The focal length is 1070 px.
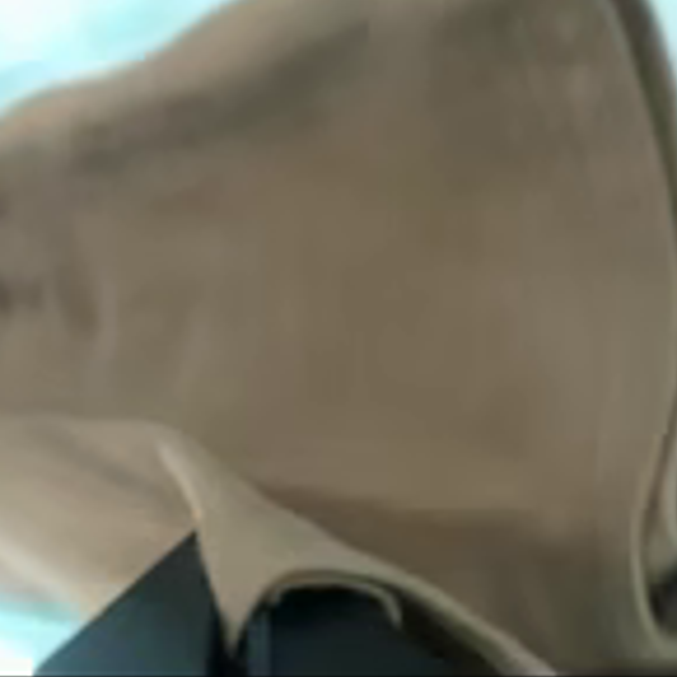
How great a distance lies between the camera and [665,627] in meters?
0.225

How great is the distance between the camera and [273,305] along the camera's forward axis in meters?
0.262

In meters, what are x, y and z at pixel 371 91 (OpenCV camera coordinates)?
(0.007, -0.054, 0.234)

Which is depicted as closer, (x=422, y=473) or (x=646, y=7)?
(x=646, y=7)

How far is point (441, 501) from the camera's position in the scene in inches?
9.48

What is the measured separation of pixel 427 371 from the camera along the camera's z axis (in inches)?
9.52

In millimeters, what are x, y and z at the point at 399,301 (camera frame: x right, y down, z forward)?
(13, -8, 242)

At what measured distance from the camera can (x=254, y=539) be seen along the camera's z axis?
18.2 centimetres

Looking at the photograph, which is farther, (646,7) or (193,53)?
(193,53)

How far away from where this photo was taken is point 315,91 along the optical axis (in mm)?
241

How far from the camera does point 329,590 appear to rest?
0.159 meters

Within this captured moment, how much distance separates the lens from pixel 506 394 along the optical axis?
9.15 inches

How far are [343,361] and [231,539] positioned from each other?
0.078 m

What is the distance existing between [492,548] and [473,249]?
0.212ft

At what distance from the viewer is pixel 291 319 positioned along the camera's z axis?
259 mm

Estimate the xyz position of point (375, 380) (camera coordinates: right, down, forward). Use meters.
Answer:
(0.008, 0.010, 0.249)

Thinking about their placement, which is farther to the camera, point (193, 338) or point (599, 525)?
point (193, 338)

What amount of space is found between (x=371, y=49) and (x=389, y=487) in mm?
98

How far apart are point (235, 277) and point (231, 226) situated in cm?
1.3

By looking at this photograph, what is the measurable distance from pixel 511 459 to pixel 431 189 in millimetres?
60

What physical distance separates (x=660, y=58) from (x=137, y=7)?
0.452 feet
